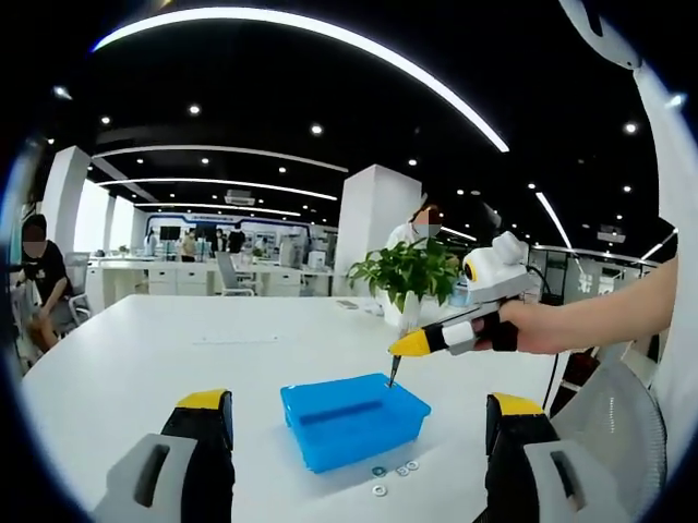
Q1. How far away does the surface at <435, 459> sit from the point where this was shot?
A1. 0.22 metres

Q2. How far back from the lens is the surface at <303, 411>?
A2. 0.28 metres

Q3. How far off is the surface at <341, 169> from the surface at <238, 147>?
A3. 1.83 metres

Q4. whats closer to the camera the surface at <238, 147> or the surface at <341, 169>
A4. the surface at <238, 147>

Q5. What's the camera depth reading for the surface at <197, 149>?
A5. 2.52 metres

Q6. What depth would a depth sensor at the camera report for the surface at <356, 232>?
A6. 3.39 metres

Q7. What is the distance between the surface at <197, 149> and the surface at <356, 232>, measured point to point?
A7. 3.04 metres

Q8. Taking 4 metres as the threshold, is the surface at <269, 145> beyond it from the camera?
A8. nope

